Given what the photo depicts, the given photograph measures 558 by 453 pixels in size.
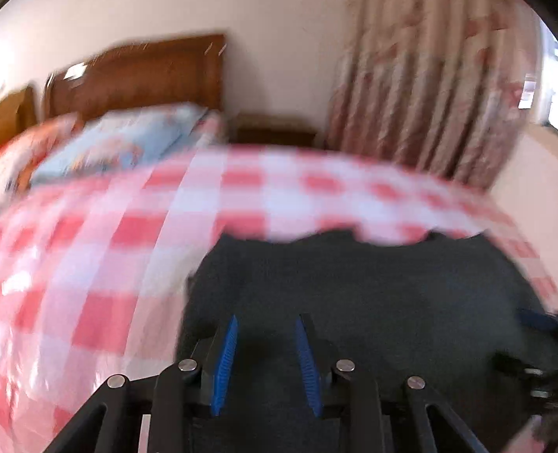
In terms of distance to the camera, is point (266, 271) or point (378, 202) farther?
point (378, 202)

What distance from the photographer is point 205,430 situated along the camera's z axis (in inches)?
3.47

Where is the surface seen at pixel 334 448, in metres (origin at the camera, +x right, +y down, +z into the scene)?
(0.033, 0.116, 0.085)

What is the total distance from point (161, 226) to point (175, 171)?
12.7 centimetres

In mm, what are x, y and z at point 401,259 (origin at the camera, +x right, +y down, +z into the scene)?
(113, 28, 198)

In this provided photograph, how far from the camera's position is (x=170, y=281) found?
0.176 m

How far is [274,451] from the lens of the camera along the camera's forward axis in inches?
3.29

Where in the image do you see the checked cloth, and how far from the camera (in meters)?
(76,280), 0.159 meters

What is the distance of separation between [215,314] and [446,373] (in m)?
0.167

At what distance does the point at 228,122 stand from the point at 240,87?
0.252 metres

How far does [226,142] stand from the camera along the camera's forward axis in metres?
1.258

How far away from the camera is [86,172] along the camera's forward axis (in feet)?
1.734

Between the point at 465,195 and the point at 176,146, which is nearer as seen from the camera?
the point at 465,195

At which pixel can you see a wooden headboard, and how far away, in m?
[142, 77], 1.113 m

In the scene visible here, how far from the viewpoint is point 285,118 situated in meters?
1.445

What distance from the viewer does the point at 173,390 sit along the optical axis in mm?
55

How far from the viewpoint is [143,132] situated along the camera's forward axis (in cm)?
71.0

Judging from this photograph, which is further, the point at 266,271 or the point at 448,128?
the point at 448,128

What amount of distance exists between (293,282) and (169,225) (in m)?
0.141

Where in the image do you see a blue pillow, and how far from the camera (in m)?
(122, 143), 0.620 m
